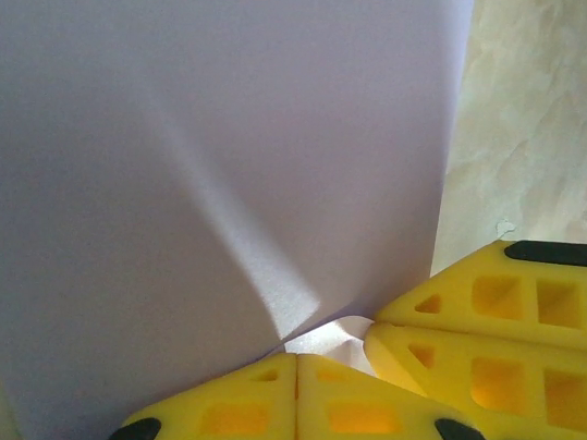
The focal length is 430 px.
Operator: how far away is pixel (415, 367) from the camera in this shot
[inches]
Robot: 3.5 inches.
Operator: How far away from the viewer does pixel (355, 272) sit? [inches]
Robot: 3.9 inches.
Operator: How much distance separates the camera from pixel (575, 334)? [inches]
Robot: 3.3 inches.
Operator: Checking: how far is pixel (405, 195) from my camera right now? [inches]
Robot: 4.1 inches.
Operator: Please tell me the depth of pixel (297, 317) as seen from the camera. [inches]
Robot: 3.6 inches.
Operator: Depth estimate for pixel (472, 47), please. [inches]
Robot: 4.1 inches.
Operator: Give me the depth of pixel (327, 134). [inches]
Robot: 3.2 inches.
